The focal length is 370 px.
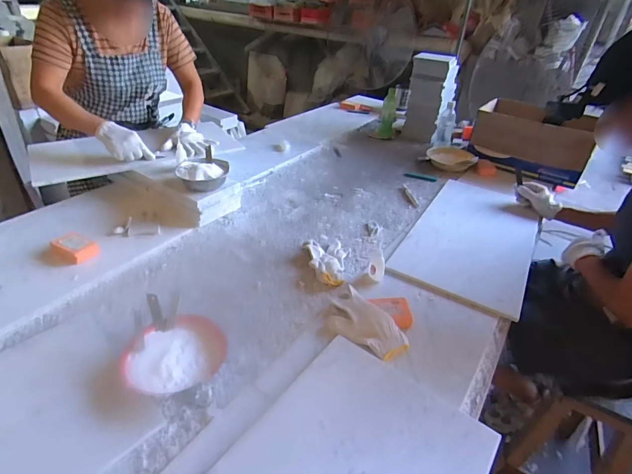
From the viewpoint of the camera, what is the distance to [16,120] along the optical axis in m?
1.595

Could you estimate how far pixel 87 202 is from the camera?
106.7 centimetres

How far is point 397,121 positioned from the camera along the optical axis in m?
1.704

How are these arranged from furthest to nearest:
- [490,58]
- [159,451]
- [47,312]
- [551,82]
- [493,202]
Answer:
[490,58], [551,82], [493,202], [47,312], [159,451]

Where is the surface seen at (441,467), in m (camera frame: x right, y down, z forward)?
(0.180, 0.330, 0.537)

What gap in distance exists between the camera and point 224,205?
1047mm

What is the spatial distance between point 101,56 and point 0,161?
86.1 cm

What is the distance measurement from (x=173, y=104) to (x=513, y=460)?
1.794m

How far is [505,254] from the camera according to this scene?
0.954 metres

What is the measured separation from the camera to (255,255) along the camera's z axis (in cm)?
93.8

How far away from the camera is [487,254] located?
0.953 metres

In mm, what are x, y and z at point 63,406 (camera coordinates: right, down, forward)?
(-394, 263, 584)

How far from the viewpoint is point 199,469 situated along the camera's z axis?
0.526 metres

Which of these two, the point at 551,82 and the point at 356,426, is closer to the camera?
the point at 356,426

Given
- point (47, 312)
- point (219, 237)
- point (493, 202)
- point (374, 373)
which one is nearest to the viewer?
point (374, 373)

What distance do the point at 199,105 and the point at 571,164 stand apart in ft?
4.196

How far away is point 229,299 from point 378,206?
0.575 m

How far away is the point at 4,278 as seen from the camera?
2.665 feet

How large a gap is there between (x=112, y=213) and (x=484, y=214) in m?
1.057

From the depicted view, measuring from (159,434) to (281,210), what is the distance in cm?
68.6

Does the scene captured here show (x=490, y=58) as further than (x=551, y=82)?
Yes

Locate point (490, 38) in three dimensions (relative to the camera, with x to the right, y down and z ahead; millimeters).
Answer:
(1138, -1298, 2447)

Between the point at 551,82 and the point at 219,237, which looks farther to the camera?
the point at 551,82
